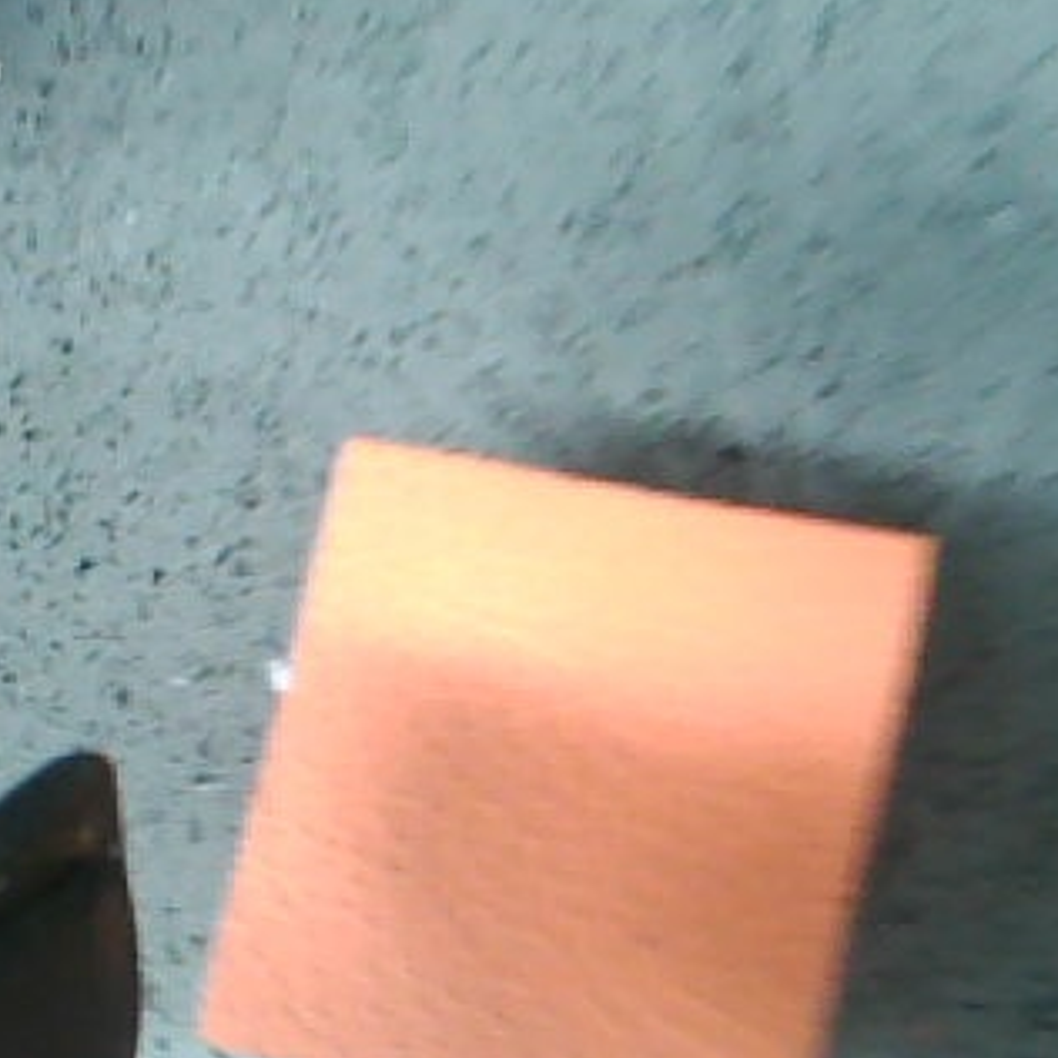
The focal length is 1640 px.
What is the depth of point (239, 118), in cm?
24.0
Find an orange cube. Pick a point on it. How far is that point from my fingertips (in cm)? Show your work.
Where the fingertips would meet: pixel (694, 855), depth ≈ 11.7 cm
Orange cube: pixel (577, 778), depth ≈ 15.6 cm
Forward = object depth − fingertip depth = 15.6 − 11.7 = 3.9 cm
Right of the fingertips ≈ -1.0 cm
Down from the fingertips ≈ 0.4 cm
Distance = √(forward² + right² + down²) = √(3.9² + (-1.0)² + 0.4²) = 4.0 cm
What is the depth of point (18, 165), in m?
0.240
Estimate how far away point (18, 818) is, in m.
0.102
